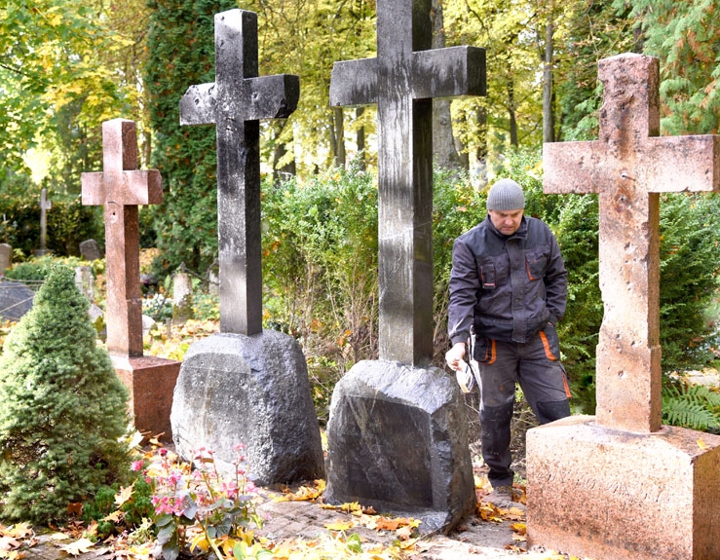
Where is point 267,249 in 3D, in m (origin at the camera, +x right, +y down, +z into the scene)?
(-0.87, -0.28, 8.07)

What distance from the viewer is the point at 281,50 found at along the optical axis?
1678 cm

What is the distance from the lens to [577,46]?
15.0m

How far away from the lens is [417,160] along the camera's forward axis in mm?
4791

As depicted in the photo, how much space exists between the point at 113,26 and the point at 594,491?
661 inches

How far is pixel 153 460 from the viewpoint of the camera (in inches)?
233

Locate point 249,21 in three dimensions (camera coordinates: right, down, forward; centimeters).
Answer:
(-73, -172, 573)

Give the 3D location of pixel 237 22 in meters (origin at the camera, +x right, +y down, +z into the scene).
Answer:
(-0.82, -1.71, 5.70)

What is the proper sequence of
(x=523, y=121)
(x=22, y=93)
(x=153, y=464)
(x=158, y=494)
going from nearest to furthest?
(x=158, y=494)
(x=153, y=464)
(x=22, y=93)
(x=523, y=121)

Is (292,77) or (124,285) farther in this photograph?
(124,285)

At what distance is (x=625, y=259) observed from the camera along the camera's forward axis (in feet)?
13.6

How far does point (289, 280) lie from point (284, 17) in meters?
8.12

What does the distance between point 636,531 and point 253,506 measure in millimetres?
1812

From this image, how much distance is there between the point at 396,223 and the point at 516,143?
17.4 metres

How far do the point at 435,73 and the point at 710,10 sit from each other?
8384 millimetres

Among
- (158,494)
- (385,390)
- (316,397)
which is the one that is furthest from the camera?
(316,397)

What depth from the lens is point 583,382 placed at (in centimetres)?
685

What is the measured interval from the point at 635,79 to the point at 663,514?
2035 millimetres

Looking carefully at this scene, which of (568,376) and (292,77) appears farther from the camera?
(568,376)

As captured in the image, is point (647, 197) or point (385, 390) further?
point (385, 390)

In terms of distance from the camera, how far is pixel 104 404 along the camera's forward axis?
4709mm

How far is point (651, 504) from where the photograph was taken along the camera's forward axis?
395 cm

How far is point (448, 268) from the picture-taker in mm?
6889
